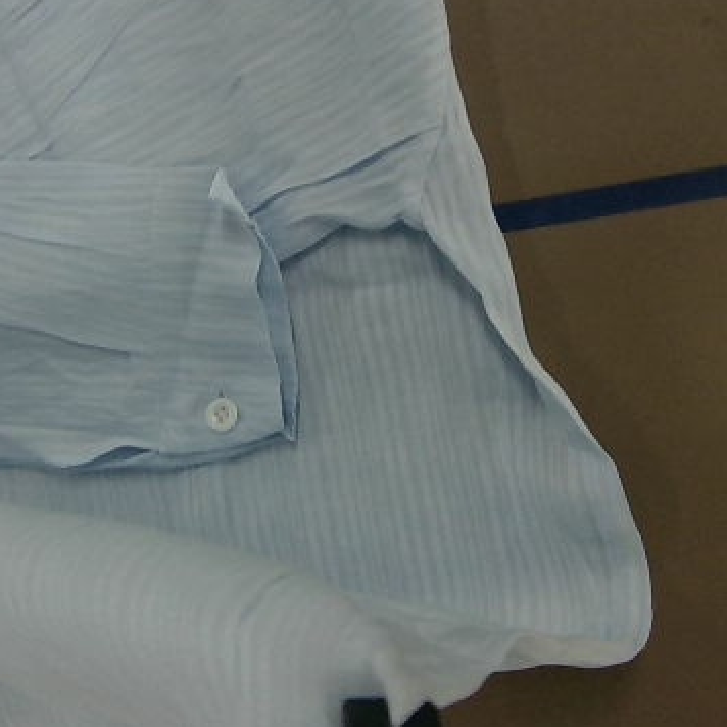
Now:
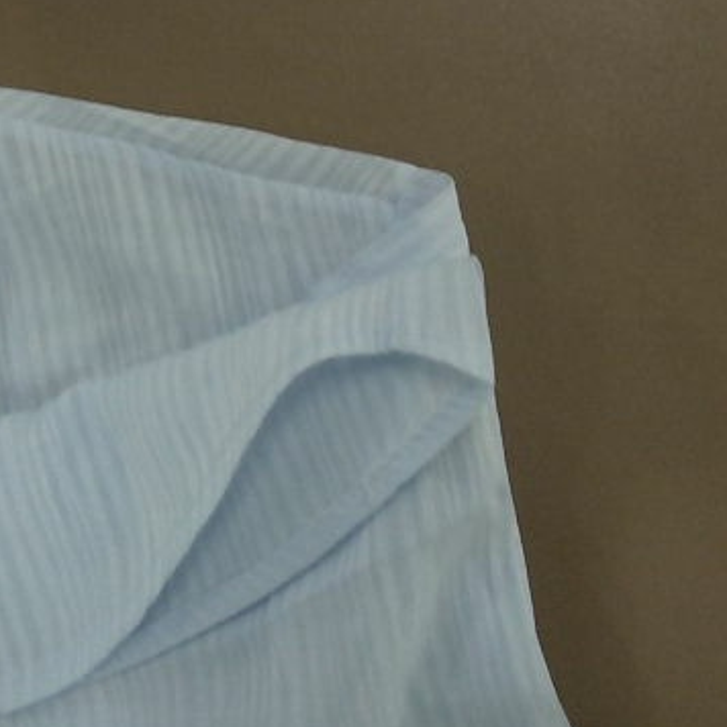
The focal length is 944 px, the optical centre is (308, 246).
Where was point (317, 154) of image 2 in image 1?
out of view
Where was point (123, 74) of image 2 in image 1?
out of view
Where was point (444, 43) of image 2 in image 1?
out of view
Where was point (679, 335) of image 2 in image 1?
out of view
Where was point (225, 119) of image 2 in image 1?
out of view
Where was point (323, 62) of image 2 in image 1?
out of view
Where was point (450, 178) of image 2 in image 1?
out of view
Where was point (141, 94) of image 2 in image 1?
out of view
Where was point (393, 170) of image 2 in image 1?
out of view
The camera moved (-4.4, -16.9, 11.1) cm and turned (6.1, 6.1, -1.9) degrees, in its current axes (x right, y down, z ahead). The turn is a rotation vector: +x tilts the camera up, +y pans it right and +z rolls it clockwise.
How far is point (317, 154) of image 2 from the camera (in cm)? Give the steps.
In image 1: out of view, so can't triangulate
Depth by eye ≈ 24.9 cm
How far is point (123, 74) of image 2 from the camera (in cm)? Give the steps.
In image 1: out of view, so can't triangulate
Depth by eye ≈ 26.4 cm
